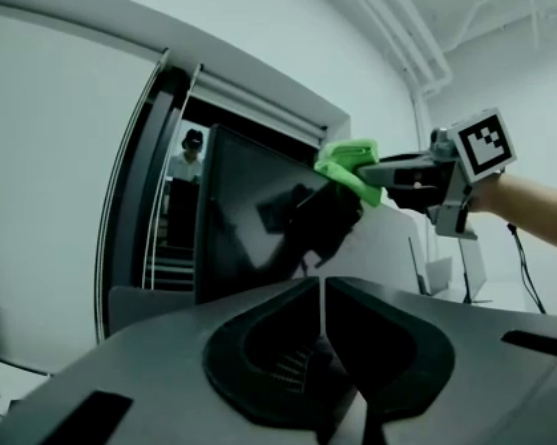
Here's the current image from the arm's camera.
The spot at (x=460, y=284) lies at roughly 127.5 centimetres from the camera.
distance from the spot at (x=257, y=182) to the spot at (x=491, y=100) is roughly 248.9 centimetres
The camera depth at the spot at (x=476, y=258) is 81.8 centimetres.
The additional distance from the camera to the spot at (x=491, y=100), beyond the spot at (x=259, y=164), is 89.2 centimetres.
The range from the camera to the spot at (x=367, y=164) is 24.4 centimetres.
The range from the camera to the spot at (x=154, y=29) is 47.2 centimetres.
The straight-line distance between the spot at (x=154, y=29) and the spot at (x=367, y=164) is 85.3 centimetres.
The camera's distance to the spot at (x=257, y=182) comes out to 13.7 centimetres.
